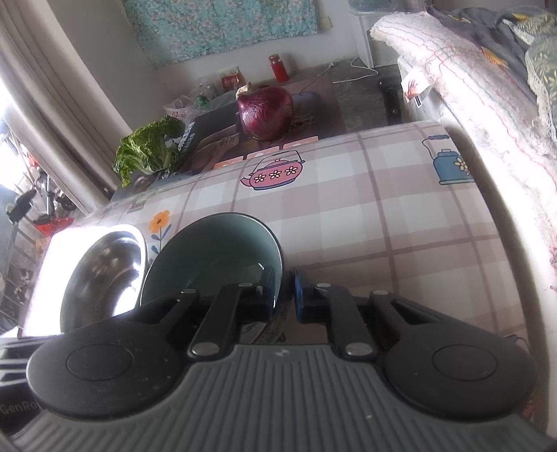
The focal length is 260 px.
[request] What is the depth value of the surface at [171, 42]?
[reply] The camera is separated from the surface at [171, 42] by 1.425m.
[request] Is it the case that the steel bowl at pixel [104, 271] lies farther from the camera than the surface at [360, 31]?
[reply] no
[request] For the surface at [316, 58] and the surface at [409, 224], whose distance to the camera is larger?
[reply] Depth comparison of the surface at [316, 58] and the surface at [409, 224]: the farther is the surface at [316, 58].
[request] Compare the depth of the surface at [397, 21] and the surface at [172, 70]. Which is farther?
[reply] As for the surface at [397, 21] and the surface at [172, 70], the farther away is the surface at [172, 70].
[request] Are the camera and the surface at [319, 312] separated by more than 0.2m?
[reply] no
